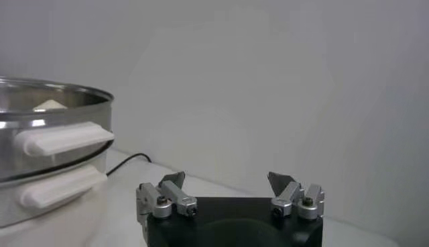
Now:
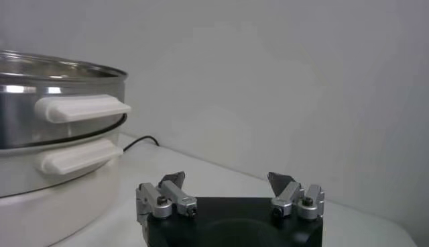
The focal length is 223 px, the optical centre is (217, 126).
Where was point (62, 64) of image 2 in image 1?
[49, 87]
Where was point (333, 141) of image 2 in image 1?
[322, 155]
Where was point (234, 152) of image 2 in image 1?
[225, 167]
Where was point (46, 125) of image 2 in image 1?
[25, 158]
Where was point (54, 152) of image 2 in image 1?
[34, 184]
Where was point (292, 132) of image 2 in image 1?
[282, 147]
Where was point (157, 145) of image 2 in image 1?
[150, 161]
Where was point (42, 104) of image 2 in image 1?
[21, 138]
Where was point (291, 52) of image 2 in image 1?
[277, 68]
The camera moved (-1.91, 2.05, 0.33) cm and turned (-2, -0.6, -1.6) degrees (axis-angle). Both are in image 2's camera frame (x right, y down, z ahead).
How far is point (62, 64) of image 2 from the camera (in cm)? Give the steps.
Same point in image 1: (49, 87)
Lens distortion: small
Without the rotation = (49, 87) rotated by (2, 0.6, 1.6) degrees = (53, 75)
Shift in y = 75 − 64 = 11 px
Pixels from centre = 75 − 126 = -51 px
Depth = (focal length × move down − pixels from centre × move ahead) / shift = (223 × 2.05 − (-51) × 0.33) / 11 = (457.15 − (-16.83)) / 11 = 473.98 / 11 = 43.1 cm
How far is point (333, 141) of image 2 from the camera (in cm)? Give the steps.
Same point in image 1: (322, 155)
Lens distortion: small
Without the rotation = (322, 155) rotated by (2, 0.6, 1.6) degrees = (324, 150)
Shift in x = 324 − 333 = -9 px, too small to triangulate
Estimated depth ≈ 49.1 cm
